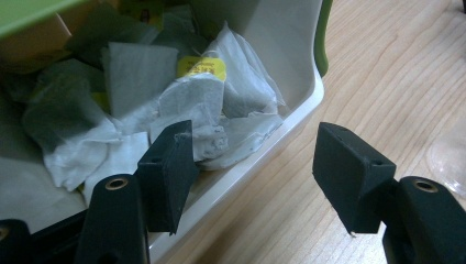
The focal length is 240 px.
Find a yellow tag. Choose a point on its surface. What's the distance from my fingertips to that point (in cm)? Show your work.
Where the fingertips would meet: pixel (254, 145), depth ≈ 11.2 cm
Yellow tag: pixel (192, 65), depth ≈ 13.1 cm
Forward = object depth - fingertip depth = 13.1 - 11.2 = 1.9 cm
Right of the fingertips ≈ -3.2 cm
Down from the fingertips ≈ -4.3 cm
Straight-line distance = √(forward² + right² + down²) = √(1.9² + (-3.2)² + (-4.3)²) = 5.7 cm
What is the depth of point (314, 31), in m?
0.111
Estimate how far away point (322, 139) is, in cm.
9.5
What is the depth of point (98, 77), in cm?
12.8
